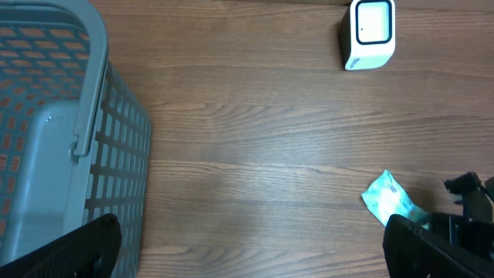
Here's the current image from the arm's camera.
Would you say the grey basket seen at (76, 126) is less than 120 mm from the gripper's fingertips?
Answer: nope
